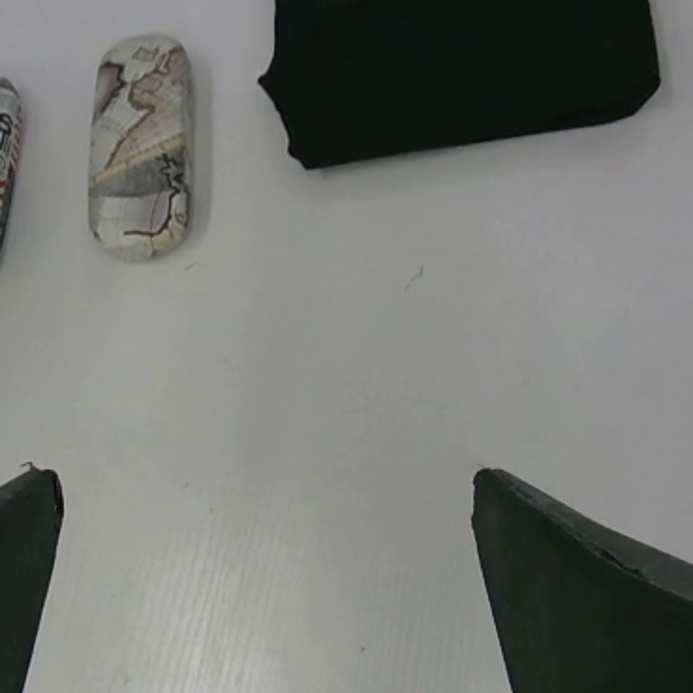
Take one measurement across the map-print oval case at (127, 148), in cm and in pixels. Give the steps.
Physical size ≈ 6.0 cm
Edge pixels: (91, 148), (188, 148)
Apparent size = 188 - 91 = 97 px
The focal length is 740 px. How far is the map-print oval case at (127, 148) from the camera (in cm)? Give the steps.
Distance from the camera = focal length * physical size / apparent size = 740 * 6.0 / 97 = 45.8 cm
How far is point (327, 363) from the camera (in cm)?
40.8
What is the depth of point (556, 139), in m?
0.412
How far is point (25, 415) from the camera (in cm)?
44.8
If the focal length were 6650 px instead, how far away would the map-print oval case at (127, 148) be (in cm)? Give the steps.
Distance from the camera = focal length * physical size / apparent size = 6650 * 6.0 / 97 = 411.3 cm
